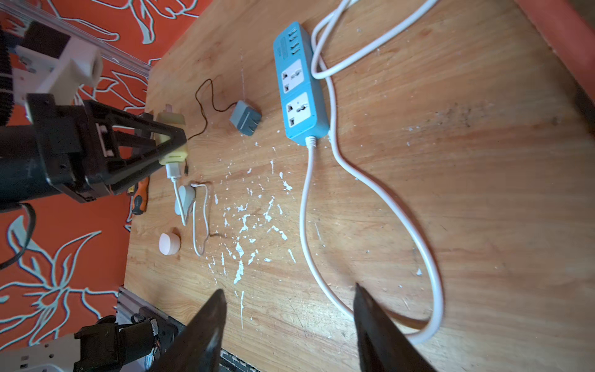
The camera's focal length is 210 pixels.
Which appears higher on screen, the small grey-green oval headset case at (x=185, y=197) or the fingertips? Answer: The small grey-green oval headset case at (x=185, y=197) is higher in the photo.
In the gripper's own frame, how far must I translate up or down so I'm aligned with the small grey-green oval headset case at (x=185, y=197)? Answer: You'd move 13.6cm down.
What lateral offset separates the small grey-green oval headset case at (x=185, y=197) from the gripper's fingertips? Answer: About 22.6cm left, I think.
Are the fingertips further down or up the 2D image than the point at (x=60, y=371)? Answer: In the 2D image, the fingertips appear further up.
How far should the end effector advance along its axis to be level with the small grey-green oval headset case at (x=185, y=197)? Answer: Around 31.3cm to go.
